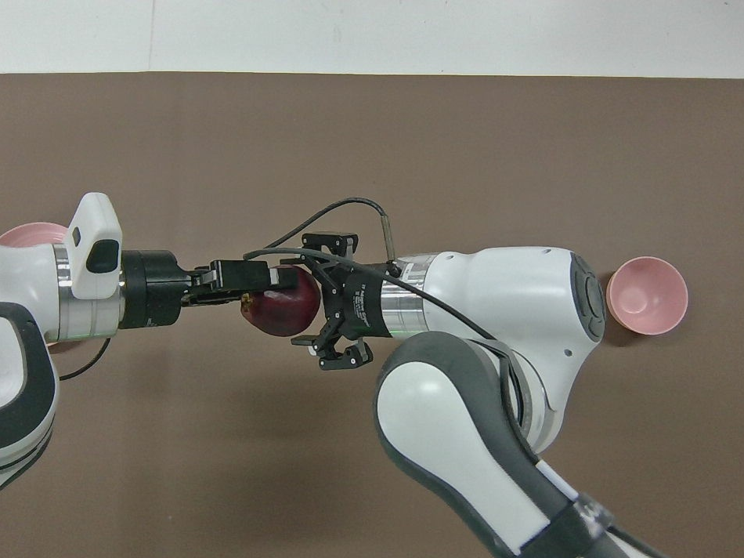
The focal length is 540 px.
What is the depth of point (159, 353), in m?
0.855
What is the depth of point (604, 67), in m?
0.941
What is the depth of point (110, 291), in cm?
46.5
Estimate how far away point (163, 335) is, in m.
0.858
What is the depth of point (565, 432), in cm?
85.1
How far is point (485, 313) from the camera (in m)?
0.429
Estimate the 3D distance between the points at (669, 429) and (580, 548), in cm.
66.0
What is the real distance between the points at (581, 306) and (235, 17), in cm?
83.1
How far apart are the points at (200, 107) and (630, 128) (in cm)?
74.3
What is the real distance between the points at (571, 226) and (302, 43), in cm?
56.0
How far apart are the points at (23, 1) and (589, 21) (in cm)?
100.4
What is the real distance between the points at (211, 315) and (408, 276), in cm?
48.7
